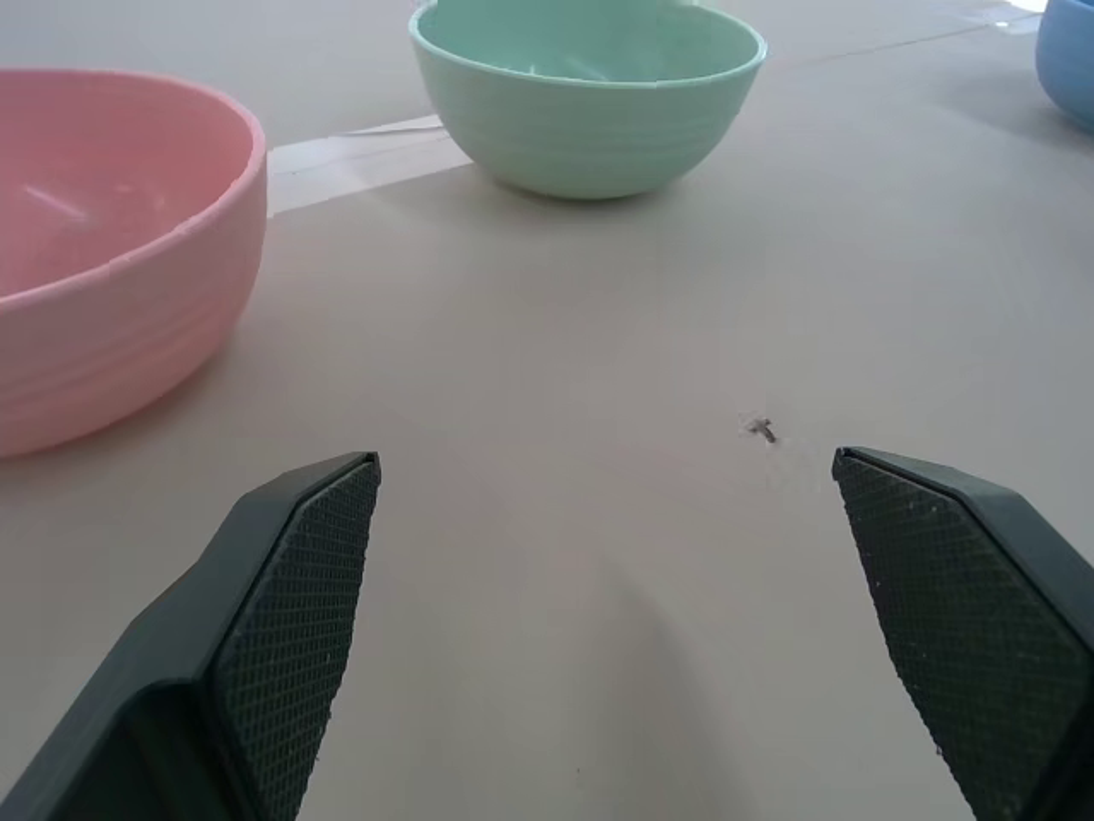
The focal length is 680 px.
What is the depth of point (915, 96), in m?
0.395
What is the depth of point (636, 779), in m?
0.120
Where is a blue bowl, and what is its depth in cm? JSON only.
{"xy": [1065, 41], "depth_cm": 34.3}
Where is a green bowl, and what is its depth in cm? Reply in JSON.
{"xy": [530, 127], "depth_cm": 22.9}
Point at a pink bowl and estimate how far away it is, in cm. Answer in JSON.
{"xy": [134, 175], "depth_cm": 20.7}
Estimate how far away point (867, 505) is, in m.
0.095
